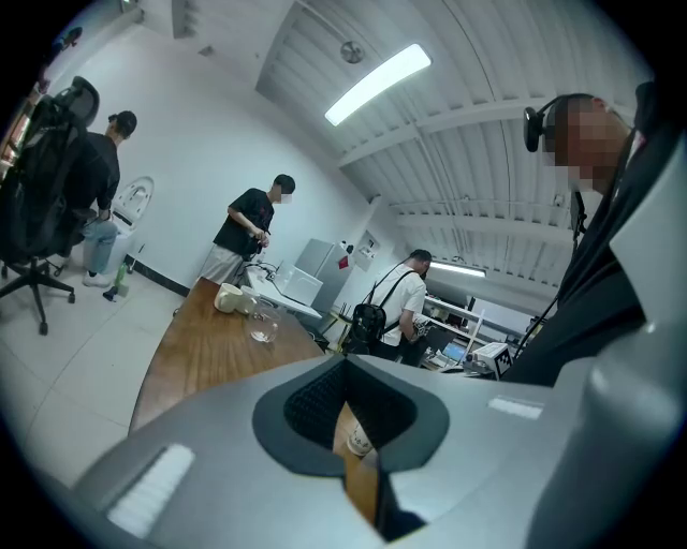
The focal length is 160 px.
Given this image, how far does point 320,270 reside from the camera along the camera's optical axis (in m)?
1.859

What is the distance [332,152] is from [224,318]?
2680 millimetres

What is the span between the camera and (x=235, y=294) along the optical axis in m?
0.544

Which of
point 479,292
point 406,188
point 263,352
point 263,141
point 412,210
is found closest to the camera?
point 263,352

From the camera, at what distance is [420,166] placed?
178.7 centimetres

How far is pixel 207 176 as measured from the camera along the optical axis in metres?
1.336

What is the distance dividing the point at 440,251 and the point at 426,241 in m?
0.410

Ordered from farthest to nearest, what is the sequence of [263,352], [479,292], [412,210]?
[479,292]
[412,210]
[263,352]

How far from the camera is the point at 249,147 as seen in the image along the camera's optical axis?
4.996 feet

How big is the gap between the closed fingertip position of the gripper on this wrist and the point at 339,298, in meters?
2.647

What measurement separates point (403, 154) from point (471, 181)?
92.4 centimetres

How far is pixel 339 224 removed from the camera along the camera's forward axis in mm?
2588

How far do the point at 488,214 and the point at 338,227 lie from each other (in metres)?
2.280

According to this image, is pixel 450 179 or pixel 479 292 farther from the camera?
pixel 479 292

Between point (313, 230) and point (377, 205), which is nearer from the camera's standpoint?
point (313, 230)

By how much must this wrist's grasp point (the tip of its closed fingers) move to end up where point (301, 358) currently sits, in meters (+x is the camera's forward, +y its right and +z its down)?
(0.448, -0.168, 0.271)

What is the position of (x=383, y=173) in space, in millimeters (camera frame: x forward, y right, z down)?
(2255, 627, -1561)

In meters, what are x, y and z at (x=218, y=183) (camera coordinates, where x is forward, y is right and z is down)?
(1.438, -1.428, -1.020)

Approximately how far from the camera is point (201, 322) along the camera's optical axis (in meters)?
0.388

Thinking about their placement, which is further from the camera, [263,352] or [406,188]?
[406,188]

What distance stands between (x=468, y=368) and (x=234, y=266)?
1632mm

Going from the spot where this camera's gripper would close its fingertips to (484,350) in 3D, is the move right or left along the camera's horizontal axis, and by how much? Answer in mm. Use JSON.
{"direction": "right", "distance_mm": 321}

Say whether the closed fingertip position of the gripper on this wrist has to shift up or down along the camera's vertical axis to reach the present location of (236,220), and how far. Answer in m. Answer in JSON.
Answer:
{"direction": "up", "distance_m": 0.491}

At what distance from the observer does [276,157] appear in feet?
5.757

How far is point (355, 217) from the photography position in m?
2.754

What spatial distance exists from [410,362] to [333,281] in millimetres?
1450

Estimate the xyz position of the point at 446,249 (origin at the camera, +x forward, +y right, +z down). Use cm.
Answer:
(315.8, 222.5, -51.4)
